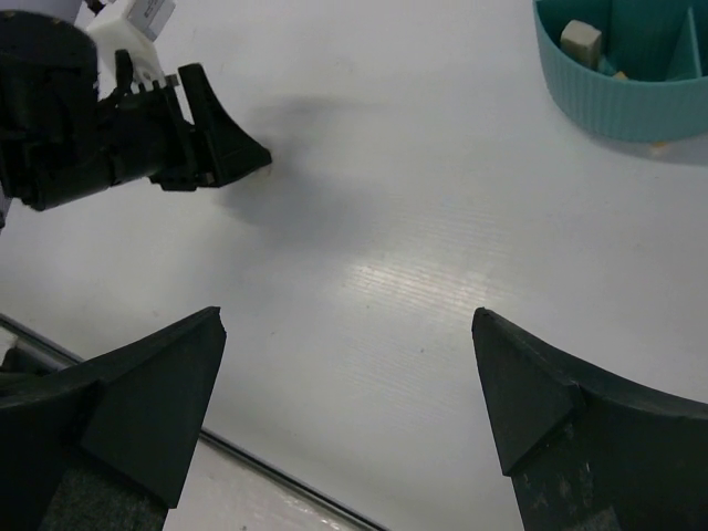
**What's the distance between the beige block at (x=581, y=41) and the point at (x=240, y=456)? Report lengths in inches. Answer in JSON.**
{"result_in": 16.4}

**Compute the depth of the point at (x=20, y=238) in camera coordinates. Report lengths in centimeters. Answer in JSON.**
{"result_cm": 63.2}

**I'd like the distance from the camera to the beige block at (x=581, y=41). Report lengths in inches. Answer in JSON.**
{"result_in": 10.0}

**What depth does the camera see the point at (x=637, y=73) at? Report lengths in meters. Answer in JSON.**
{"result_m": 0.281}

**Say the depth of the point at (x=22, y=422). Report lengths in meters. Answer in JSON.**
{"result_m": 0.063}

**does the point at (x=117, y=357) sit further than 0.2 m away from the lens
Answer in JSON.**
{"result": false}

